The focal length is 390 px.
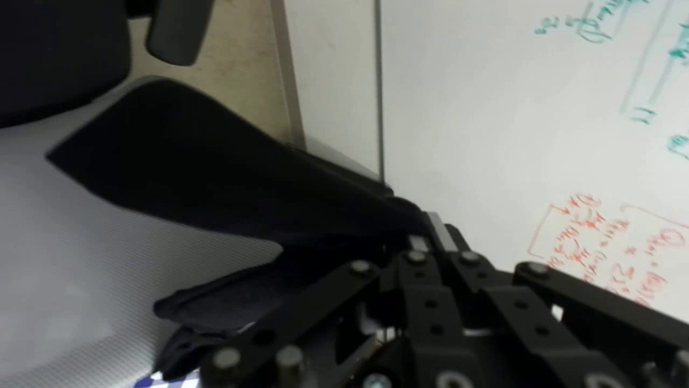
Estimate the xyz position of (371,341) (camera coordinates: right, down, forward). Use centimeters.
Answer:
(0.8, 4.5, 12.3)

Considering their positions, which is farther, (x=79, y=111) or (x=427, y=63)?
(x=427, y=63)

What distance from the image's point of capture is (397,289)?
0.390 ft

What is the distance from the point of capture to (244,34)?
1.78 m

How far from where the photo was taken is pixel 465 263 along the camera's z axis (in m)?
0.13

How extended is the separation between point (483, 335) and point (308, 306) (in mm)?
44

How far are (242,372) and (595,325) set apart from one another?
90 mm

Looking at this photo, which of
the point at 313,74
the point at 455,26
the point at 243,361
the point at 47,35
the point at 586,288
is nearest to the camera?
the point at 243,361

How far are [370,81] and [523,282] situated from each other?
1.35m

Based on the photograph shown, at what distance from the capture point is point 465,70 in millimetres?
1051

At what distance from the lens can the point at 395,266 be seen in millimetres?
129

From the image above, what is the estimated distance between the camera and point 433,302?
0.321ft

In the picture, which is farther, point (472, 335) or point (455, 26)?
point (455, 26)

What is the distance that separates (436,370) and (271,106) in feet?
6.67

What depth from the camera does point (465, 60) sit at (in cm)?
103.9

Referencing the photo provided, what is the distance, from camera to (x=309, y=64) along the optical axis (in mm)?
1642

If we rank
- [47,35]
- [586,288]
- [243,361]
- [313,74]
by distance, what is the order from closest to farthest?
1. [243,361]
2. [586,288]
3. [47,35]
4. [313,74]

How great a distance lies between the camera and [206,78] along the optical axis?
1711 mm

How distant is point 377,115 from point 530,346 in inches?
54.79

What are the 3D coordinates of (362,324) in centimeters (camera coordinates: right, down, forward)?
(0.5, 4.0, 12.3)

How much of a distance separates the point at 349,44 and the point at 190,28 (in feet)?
2.47

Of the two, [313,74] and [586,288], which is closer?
[586,288]

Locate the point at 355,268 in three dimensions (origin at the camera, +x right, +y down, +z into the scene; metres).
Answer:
(0.003, 0.022, 0.119)
